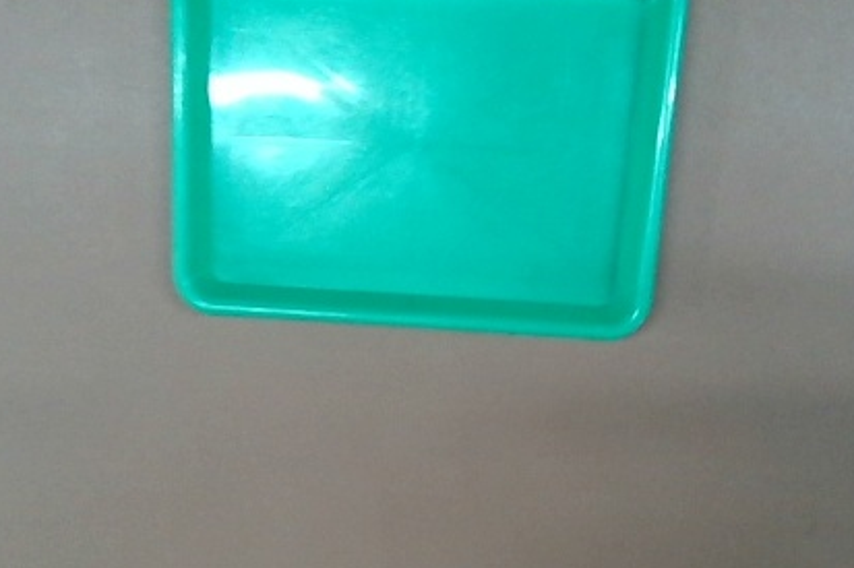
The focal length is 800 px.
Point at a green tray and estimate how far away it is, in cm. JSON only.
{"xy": [427, 127], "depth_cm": 55.9}
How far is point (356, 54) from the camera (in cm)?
55.0
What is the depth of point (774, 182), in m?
0.557
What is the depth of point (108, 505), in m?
0.639
